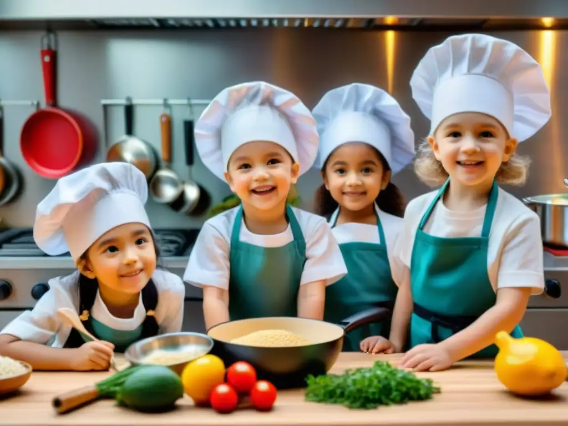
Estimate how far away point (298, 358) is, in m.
0.892
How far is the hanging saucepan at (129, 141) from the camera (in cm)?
225.8
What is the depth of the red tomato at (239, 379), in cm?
83.4
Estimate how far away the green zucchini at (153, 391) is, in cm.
79.9
